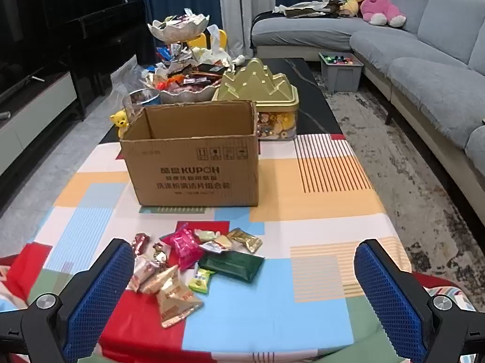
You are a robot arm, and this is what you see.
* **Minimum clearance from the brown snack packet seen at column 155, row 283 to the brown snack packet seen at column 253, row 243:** 10.8 cm
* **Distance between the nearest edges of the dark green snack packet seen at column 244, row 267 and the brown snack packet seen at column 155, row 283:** 3.6 cm
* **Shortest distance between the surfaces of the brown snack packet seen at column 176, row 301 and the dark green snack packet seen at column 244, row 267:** 4.0 cm
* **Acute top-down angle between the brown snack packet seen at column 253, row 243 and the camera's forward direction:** 53°
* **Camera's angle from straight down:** 51°
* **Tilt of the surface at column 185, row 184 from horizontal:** 89°
